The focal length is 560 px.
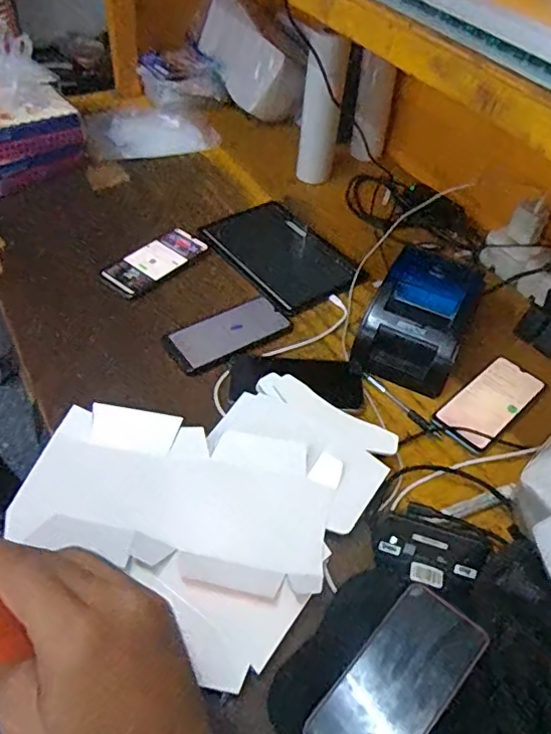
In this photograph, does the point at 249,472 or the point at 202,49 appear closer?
the point at 249,472

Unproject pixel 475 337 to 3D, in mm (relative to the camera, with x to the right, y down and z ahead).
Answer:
(277, -41, 784)

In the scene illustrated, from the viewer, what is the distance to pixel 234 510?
58.7cm

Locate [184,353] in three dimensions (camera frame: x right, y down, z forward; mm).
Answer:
(-116, -17, 720)

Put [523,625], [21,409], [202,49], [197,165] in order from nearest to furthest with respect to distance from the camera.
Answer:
[523,625]
[197,165]
[202,49]
[21,409]

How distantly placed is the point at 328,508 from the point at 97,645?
371mm

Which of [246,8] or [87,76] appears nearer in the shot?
[246,8]

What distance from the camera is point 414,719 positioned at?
1.452ft

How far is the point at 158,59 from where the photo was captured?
1158 millimetres

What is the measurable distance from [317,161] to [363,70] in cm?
17.8

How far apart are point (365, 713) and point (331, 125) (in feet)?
2.91

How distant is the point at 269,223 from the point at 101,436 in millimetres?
508

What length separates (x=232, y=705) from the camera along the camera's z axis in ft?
1.55

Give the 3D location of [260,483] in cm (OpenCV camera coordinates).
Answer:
(-1.6, 12.5, 60.6)

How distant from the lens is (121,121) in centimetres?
107.2

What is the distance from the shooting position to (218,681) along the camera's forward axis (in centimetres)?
47.7

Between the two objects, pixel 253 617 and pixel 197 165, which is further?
pixel 197 165

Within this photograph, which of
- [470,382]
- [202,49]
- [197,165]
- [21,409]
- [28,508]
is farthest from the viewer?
[21,409]

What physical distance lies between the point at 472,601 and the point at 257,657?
19.6 centimetres

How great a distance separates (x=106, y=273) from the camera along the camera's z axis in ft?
2.72

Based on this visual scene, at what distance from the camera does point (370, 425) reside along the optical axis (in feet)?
2.12

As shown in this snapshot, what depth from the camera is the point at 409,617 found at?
0.49 metres

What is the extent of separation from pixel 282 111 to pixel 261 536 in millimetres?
889
